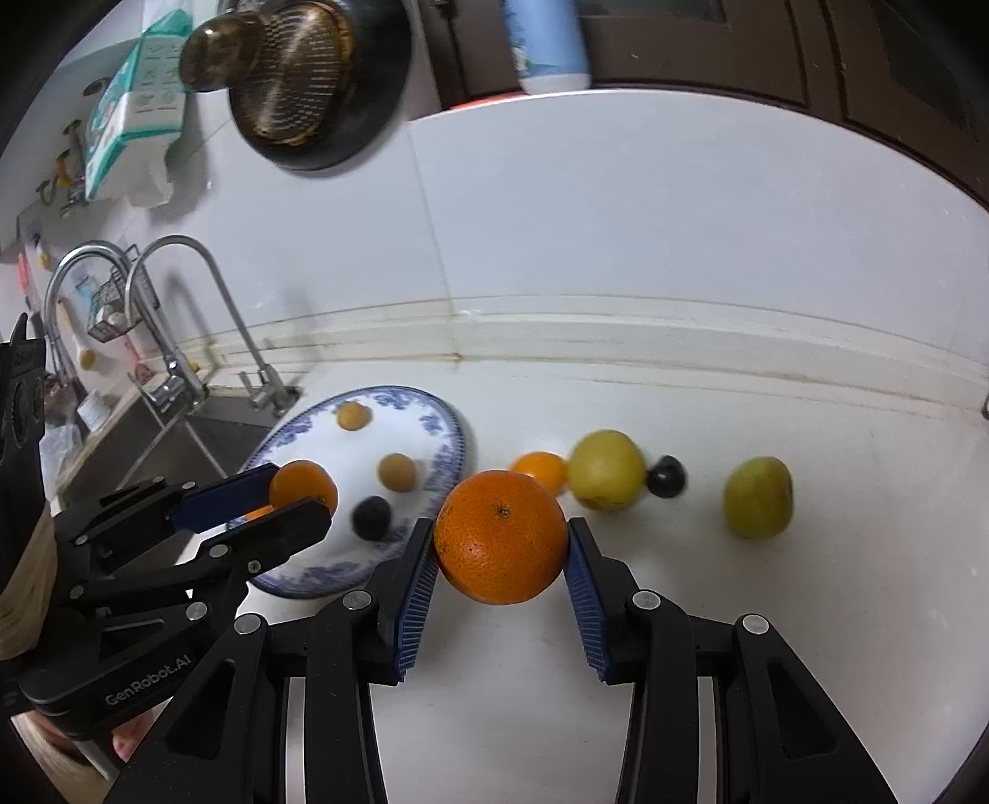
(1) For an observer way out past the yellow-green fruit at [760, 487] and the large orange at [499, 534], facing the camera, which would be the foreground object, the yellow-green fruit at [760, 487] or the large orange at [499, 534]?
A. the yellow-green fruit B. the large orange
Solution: A
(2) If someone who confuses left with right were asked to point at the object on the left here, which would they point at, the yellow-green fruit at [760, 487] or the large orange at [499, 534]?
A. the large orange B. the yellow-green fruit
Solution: B
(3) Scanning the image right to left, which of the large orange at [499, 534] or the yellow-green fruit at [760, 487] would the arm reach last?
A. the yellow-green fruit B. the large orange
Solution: B
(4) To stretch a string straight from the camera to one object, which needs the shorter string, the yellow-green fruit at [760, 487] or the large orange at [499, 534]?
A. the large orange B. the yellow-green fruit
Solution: A
